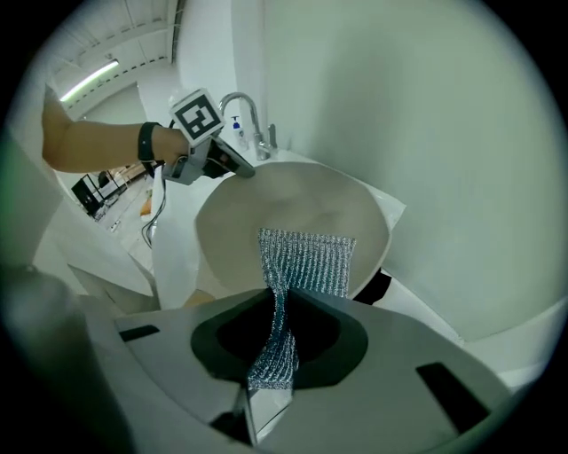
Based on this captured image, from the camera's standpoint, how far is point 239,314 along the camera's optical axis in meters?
0.06

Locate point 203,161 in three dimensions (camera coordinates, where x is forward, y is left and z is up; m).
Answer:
(0.188, 0.132, 0.104)

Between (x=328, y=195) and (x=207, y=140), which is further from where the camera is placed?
(x=328, y=195)

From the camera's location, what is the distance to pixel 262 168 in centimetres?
29.9

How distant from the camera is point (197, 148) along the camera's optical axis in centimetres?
16.8

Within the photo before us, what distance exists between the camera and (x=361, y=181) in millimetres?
406

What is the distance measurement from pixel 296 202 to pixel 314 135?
13.37 inches

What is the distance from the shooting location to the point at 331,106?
347 mm

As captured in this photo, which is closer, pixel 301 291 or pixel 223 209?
pixel 301 291

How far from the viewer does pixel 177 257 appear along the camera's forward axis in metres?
0.25

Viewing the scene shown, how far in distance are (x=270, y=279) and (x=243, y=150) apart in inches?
26.06

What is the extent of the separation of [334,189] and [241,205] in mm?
205

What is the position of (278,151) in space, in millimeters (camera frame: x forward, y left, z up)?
(471, 25, 282)

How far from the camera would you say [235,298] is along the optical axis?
8.0 cm

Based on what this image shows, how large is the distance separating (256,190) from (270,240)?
8.08 inches

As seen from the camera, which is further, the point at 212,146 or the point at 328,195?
the point at 328,195

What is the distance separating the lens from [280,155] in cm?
47.6

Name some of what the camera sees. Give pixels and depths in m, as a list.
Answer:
- scrubber [305,262]: 0.110 m
